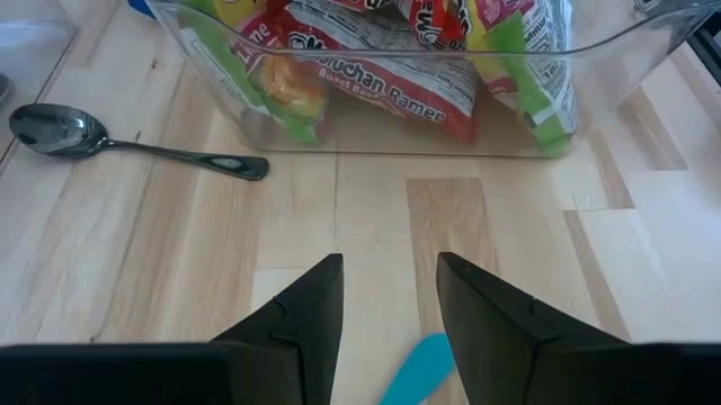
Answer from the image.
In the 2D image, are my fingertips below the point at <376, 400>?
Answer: no
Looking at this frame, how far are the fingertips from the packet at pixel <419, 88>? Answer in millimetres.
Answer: 137 millimeters
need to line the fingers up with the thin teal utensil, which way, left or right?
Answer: right
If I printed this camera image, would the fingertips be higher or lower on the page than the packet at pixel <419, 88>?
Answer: lower
